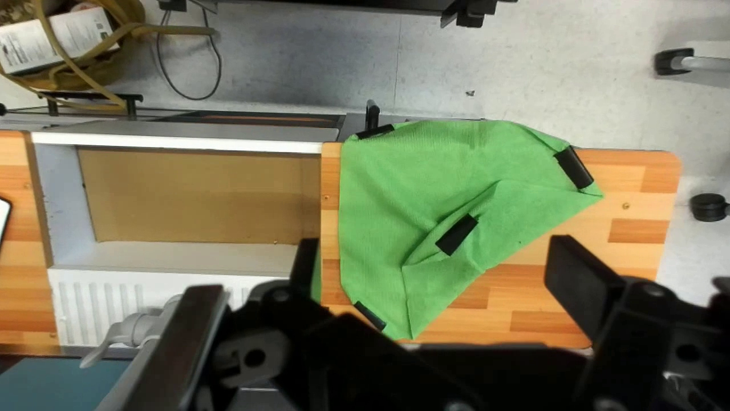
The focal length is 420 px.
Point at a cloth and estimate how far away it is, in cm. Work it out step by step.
Location: (422, 194)
Edges: (340, 268), (528, 127)
Size in the image = sqrt((528 - 340)^2 + (268 - 127)^2) = 235 px
Real size ≈ 27.1 cm
Distance from the camera = focal length * real size / size in the image = 420 * 27.1 / 235 = 48.4 cm
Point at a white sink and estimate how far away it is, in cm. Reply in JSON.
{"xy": [188, 143], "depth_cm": 50.7}
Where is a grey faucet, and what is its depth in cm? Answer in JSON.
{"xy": [139, 327], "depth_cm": 52.6}
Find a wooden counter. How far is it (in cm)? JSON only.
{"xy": [639, 194], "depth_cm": 48.0}
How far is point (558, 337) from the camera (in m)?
0.540
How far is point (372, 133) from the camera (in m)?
0.482
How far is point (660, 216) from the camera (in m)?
0.487
